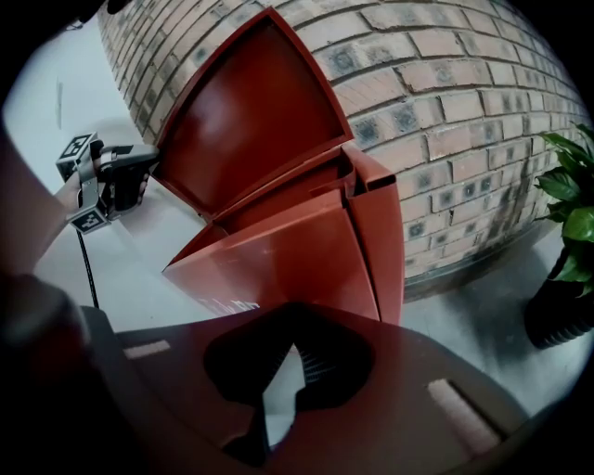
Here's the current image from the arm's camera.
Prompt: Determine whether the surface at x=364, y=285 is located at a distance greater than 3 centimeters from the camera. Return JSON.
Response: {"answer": true}

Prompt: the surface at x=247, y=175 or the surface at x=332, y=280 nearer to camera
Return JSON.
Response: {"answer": "surface at x=332, y=280"}

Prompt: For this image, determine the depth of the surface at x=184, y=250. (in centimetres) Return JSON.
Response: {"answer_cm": 24}

